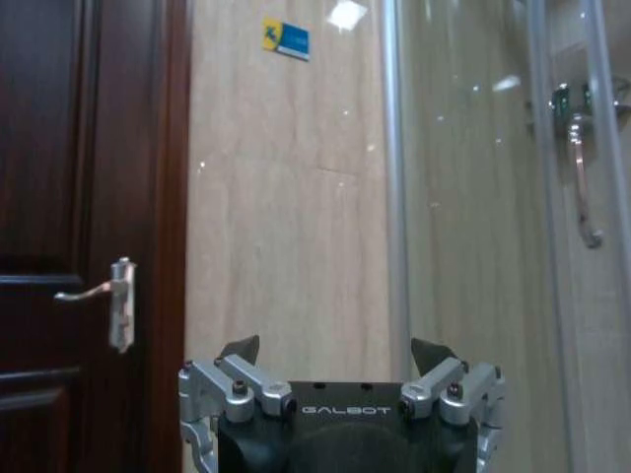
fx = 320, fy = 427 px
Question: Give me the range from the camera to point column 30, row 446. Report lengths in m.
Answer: about 0.591 m

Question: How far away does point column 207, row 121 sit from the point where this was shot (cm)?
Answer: about 69.1 cm

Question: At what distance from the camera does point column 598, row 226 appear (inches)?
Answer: about 19.2 in

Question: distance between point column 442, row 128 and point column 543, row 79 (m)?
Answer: about 0.236 m

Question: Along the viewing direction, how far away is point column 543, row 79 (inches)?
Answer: about 21.8 in

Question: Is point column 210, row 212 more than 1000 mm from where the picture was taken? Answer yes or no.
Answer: no

